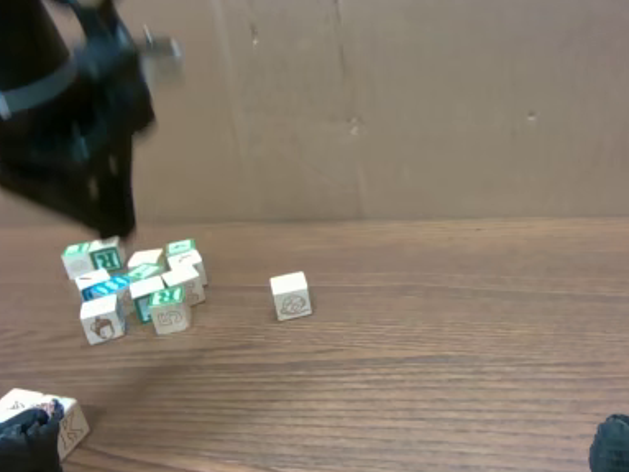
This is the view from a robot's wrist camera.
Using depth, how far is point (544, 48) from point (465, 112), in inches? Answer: Roughly 3.8 in.
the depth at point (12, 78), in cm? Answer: Roughly 25.0 cm.
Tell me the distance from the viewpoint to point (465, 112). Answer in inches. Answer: Roughly 22.2 in.
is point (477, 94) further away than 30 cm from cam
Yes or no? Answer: Yes.
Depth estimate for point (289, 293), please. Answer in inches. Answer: Roughly 18.1 in.
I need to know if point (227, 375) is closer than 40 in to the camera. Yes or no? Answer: Yes.
